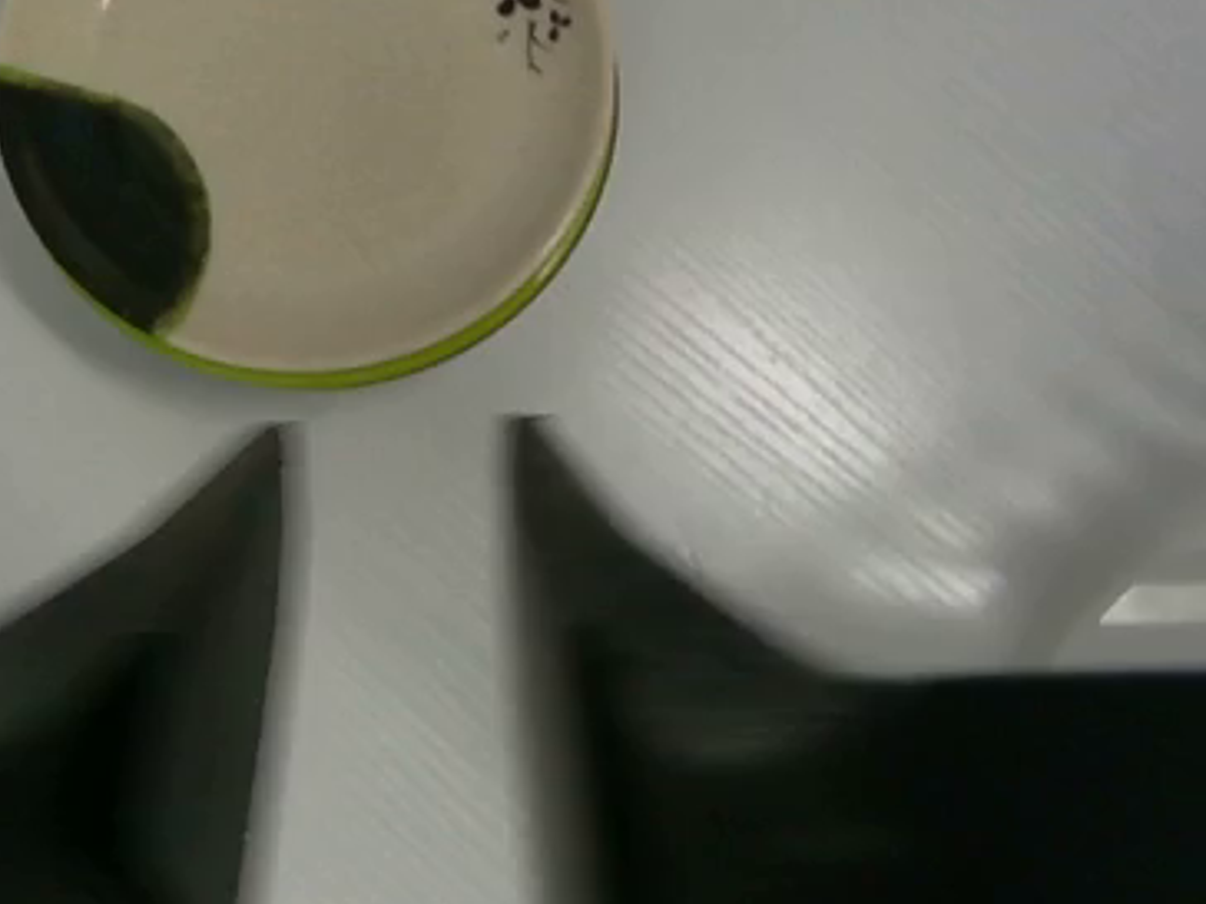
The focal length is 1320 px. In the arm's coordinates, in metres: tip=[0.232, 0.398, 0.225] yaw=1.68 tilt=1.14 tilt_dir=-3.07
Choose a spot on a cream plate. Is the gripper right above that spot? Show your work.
Cream plate: at (306, 87)
Where the gripper would land: (377, 558)
Offset right in the image ~ -0.020 m
Offset up in the image ~ 0.123 m
Image right, in the arm's axes = (cos(yaw), sin(yaw)) = (cos(1.68), sin(1.68)) = (-0.109, 0.994)
Image up, in the arm's axes = (-sin(yaw), cos(yaw)) = (-0.994, -0.109)
Move = offset right * image right + offset up * image up = -0.020 * (-0.109, 0.994) + 0.123 * (-0.994, -0.109) = (-0.120, -0.033) m
New position = tip + move = (0.232, 0.398) + (-0.120, -0.033) = (0.112, 0.365) m
Length of the move = sqrt((-0.120)**2 + (-0.033)**2) = 0.124 m
Lined up (within 0.02 m)? 0.124 >= 0.02, so no
